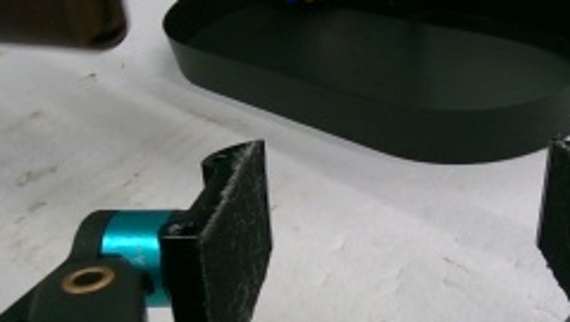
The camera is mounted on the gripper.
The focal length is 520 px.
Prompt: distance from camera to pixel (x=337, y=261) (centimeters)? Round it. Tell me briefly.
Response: Estimated at 20 cm.

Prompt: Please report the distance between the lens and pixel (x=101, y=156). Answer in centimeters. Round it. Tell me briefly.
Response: 31 cm from the camera.

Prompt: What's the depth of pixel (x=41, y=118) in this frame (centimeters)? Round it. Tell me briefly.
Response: Close to 37 cm.

